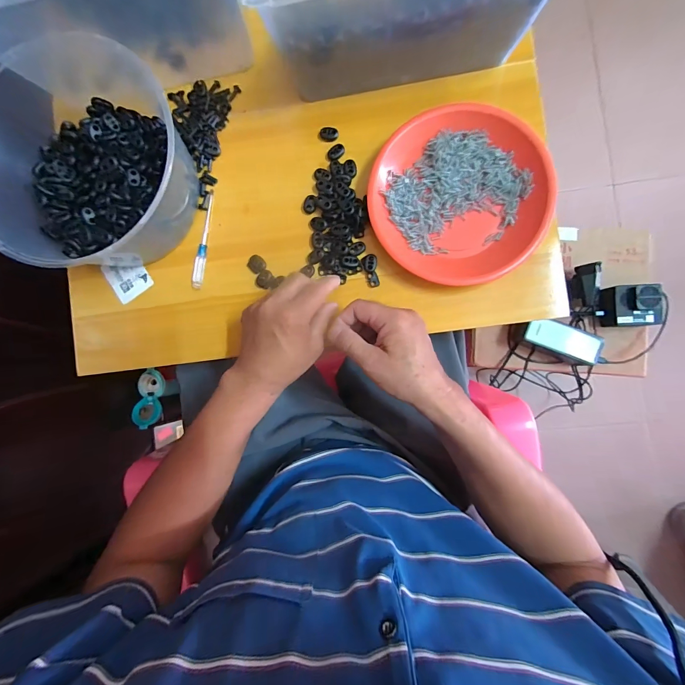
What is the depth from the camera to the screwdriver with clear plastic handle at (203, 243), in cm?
41.0
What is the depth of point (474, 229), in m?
0.362
